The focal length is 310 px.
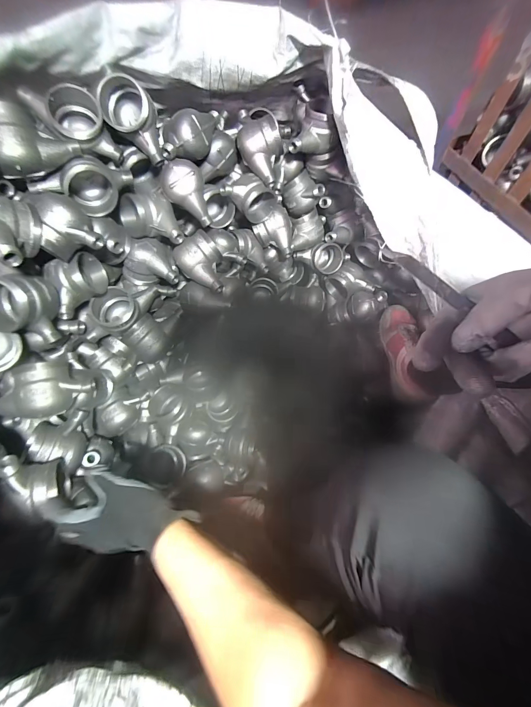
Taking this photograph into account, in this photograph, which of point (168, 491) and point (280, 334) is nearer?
point (168, 491)

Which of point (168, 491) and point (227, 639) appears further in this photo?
point (168, 491)

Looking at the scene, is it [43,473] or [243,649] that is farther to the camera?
[43,473]

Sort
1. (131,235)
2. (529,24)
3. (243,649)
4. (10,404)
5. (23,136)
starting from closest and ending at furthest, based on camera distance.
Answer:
1. (243,649)
2. (23,136)
3. (10,404)
4. (131,235)
5. (529,24)

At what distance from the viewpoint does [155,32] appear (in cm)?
50.8

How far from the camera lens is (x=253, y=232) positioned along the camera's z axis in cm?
70.6

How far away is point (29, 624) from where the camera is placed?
39.6 cm

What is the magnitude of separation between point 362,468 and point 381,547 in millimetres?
48

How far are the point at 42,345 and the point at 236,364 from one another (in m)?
0.40

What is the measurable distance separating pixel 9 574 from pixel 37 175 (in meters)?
0.58

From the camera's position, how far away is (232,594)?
25.9cm

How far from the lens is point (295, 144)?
0.59 meters

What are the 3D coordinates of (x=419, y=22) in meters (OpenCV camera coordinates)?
(0.303, -0.653, 0.587)

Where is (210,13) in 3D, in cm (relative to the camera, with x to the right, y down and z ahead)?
(-9.4, -58.4, 49.4)

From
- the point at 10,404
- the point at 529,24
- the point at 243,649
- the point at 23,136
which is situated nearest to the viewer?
the point at 243,649

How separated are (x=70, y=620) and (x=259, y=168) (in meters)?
0.79

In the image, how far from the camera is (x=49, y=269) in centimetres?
48.3

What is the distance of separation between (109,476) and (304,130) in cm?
67.2

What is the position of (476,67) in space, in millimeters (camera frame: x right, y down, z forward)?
(489, -665, 703)

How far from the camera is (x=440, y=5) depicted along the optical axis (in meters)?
0.57

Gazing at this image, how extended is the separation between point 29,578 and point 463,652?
0.54 meters

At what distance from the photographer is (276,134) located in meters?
0.58

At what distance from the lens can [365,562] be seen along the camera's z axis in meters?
0.22
